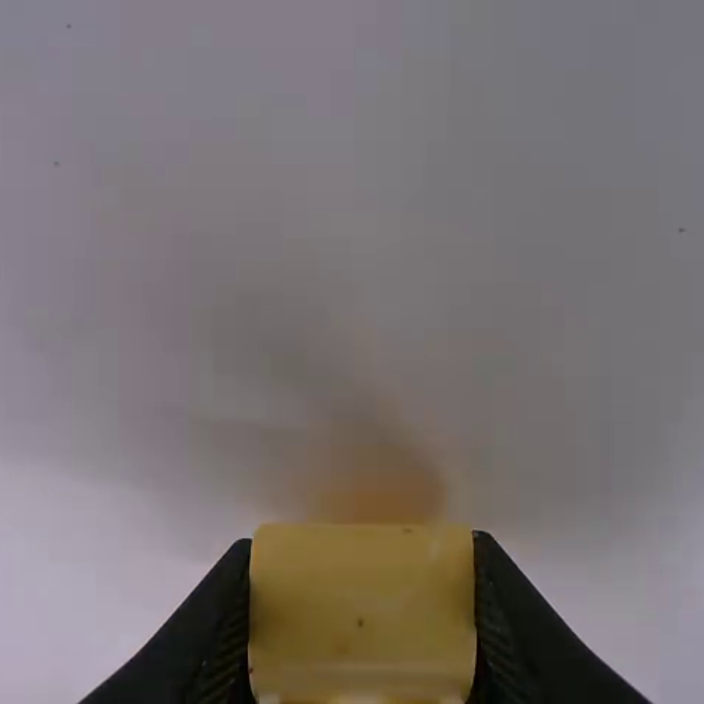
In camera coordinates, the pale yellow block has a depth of 0.08 m.
